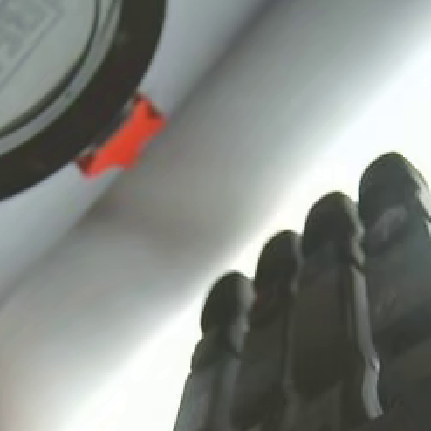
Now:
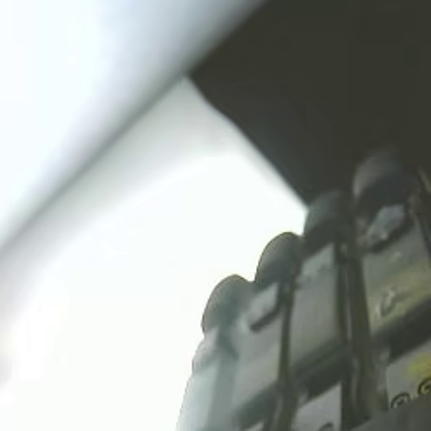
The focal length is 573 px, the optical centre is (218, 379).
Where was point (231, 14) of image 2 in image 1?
out of view
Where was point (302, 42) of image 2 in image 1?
out of view
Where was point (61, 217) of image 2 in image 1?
[272, 35]
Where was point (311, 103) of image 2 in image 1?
out of view
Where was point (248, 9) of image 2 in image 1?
out of view
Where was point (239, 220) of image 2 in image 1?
out of view
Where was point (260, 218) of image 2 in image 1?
out of view
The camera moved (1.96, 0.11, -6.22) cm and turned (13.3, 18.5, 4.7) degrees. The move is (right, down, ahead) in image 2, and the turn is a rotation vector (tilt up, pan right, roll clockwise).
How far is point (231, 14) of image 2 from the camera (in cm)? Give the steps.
Same point in image 1: out of view, so can't triangulate
Depth by eye ≈ 47.7 cm
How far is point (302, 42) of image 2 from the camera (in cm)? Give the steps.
Same point in image 1: out of view, so can't triangulate
Depth by eye ≈ 52.1 cm
